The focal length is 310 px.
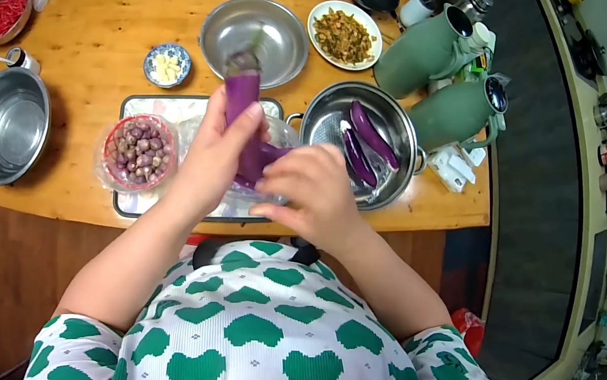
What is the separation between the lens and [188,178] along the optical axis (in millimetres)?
288

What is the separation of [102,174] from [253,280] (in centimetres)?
41.4

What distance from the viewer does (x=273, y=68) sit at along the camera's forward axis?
0.736 metres

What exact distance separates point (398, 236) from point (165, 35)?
145.8cm

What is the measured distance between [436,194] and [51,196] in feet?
3.410

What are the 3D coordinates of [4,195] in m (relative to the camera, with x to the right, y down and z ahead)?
(-0.748, 0.048, 0.527)

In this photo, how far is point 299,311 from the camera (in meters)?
0.303

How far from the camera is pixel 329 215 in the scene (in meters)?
0.329

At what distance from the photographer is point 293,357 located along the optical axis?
0.241 m

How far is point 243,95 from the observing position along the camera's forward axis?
276 mm

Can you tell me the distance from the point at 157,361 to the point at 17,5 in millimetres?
1039

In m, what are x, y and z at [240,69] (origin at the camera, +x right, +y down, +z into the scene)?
(-0.053, -0.104, 0.254)

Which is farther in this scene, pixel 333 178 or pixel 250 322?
pixel 333 178

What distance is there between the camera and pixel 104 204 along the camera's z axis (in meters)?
0.630

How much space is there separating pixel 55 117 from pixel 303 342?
0.791m

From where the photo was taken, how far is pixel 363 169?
2.481ft

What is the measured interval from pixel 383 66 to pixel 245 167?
617mm

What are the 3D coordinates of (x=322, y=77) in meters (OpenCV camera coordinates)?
(0.056, -0.287, 0.778)

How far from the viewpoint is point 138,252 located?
11.35 inches
